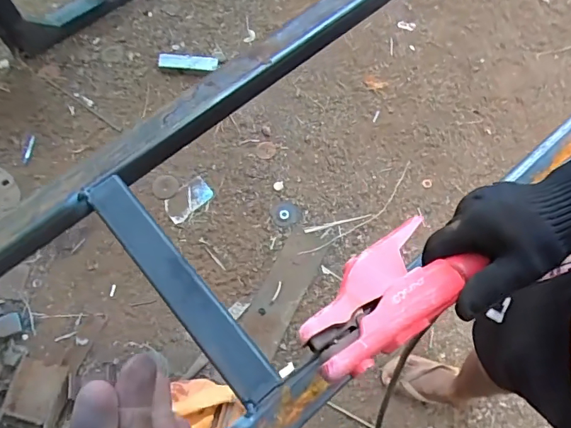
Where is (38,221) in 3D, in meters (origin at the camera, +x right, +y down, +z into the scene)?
(-0.243, 0.007, 0.440)

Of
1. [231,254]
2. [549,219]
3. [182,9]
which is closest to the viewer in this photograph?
[549,219]

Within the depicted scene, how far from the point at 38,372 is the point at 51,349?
0.064 m

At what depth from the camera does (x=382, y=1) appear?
22.97 inches

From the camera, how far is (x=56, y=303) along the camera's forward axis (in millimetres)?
1248

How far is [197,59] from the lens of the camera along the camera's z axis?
4.814 feet

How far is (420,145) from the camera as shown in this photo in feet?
4.808

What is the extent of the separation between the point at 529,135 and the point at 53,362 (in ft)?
5.241

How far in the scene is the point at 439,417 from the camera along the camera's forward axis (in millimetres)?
1176

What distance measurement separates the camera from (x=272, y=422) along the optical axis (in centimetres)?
38.3

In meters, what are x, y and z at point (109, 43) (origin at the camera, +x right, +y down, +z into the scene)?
(-0.597, -0.581, 1.516)

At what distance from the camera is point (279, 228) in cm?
136.3

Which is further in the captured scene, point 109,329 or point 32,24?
point 32,24

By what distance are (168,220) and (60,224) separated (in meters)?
0.898

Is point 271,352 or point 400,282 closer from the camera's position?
point 400,282

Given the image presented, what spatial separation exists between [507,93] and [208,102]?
1401 mm

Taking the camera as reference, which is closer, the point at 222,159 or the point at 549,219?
the point at 549,219

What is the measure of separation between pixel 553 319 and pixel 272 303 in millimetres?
827

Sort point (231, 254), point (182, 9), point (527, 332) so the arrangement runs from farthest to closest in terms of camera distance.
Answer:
point (182, 9), point (231, 254), point (527, 332)

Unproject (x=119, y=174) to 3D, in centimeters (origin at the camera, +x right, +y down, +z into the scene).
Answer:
(-17.6, -4.2, 47.3)

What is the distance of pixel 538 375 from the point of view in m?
0.576

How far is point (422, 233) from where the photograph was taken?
1.360m
